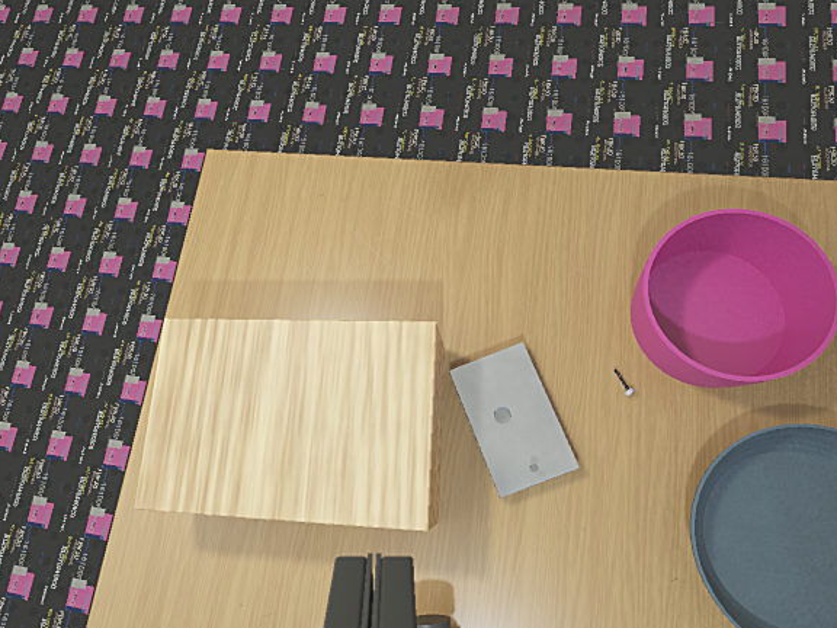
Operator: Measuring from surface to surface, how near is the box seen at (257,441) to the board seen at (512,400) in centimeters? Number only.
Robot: 0.5
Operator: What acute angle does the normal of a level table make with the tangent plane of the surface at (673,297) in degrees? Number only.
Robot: 90
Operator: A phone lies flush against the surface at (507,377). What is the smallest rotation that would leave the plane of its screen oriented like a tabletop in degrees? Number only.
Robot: 0
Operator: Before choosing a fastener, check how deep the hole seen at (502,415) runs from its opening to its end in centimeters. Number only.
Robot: 1.3
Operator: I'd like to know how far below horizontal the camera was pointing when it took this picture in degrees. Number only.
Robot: 72
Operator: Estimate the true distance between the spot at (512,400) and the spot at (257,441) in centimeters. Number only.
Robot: 17.5
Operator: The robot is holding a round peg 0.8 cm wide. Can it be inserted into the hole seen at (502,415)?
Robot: Yes.
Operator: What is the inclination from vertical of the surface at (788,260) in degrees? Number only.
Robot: 5
